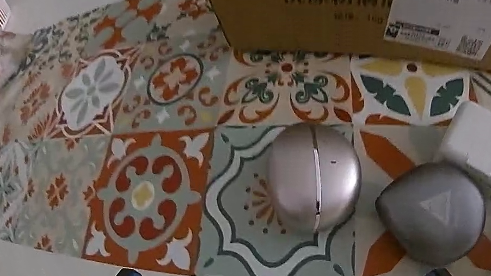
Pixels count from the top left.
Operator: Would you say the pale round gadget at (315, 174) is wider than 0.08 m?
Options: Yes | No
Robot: No
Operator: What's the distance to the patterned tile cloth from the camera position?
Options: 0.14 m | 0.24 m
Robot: 0.24 m
